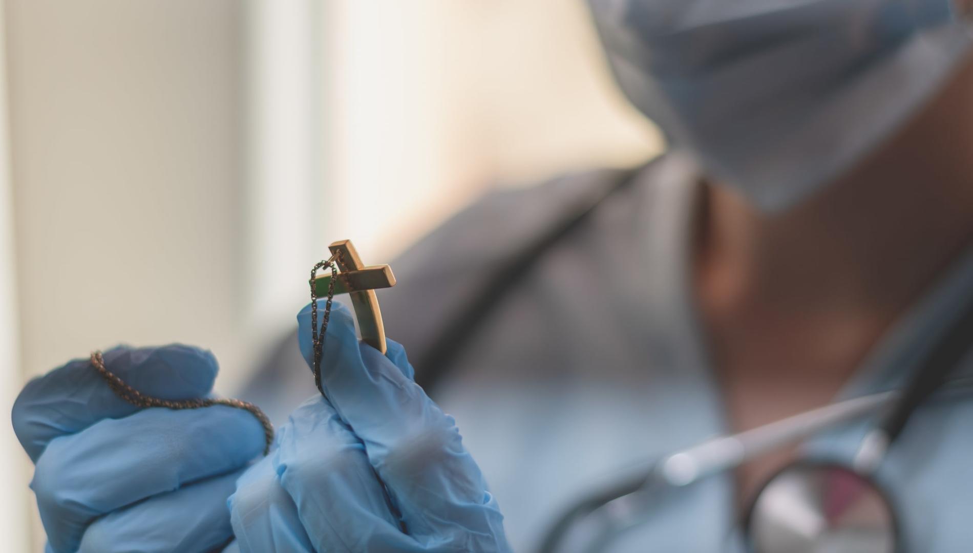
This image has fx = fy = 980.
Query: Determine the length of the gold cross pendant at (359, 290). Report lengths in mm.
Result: about 36 mm
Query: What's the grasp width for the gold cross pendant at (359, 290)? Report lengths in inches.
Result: about 0.9 in
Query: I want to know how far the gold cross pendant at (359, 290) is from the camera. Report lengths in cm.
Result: about 29.3 cm
